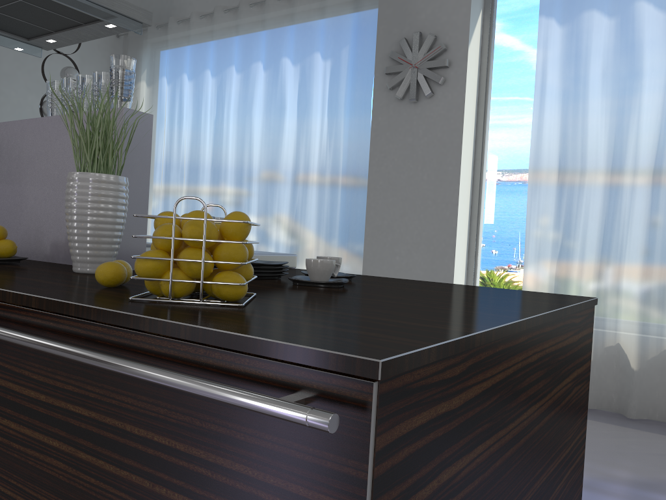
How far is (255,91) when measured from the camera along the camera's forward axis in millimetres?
5271

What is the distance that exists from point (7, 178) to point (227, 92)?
3760mm

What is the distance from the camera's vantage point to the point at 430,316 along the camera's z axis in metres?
0.97

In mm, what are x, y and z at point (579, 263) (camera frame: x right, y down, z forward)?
(1581, 90, 3695)

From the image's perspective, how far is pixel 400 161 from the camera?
14.1ft

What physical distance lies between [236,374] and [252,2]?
520cm

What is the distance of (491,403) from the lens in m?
0.90

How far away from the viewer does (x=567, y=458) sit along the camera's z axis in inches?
56.6

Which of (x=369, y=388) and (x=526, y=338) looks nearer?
(x=369, y=388)

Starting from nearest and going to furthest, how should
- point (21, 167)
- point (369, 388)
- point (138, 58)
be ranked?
point (369, 388) < point (21, 167) < point (138, 58)

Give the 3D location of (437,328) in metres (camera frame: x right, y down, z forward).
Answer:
(0.15, 0.11, 0.83)

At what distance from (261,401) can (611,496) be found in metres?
2.28

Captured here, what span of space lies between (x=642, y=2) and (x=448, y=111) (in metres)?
1.33

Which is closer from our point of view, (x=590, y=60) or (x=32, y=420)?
(x=32, y=420)

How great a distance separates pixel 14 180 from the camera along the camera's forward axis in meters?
1.88

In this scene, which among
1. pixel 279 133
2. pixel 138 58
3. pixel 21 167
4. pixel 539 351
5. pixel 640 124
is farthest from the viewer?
pixel 138 58

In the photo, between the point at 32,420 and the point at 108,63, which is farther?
the point at 108,63

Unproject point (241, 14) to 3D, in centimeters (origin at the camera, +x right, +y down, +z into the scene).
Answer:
(-84, -215, 528)

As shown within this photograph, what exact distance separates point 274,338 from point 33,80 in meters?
5.97

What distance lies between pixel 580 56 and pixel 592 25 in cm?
20

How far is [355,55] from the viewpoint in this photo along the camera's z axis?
460 cm

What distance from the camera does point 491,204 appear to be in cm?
421

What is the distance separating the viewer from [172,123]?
5813mm
